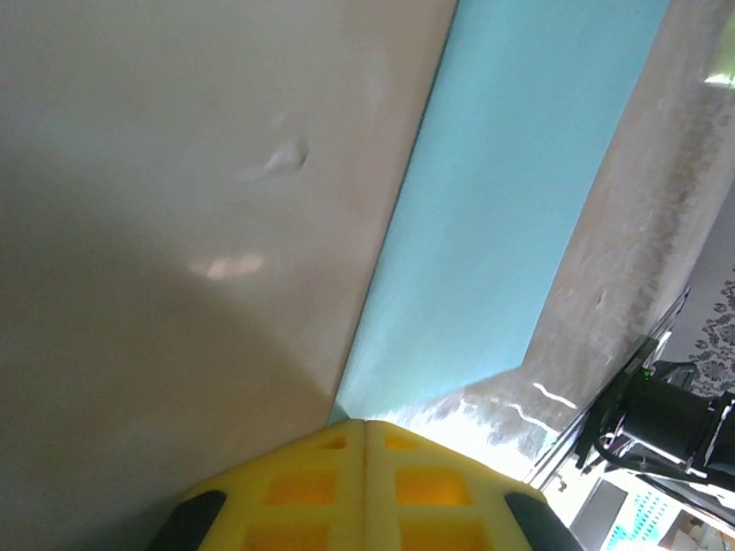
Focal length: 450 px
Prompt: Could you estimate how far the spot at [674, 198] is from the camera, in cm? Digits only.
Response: 27.5

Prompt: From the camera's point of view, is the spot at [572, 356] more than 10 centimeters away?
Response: yes

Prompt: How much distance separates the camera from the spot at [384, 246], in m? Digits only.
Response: 0.078

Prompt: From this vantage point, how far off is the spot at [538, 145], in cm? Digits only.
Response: 10.7

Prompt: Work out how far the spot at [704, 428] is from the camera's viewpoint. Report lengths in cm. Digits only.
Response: 37.1

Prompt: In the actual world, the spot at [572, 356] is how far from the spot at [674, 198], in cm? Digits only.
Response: 13.5

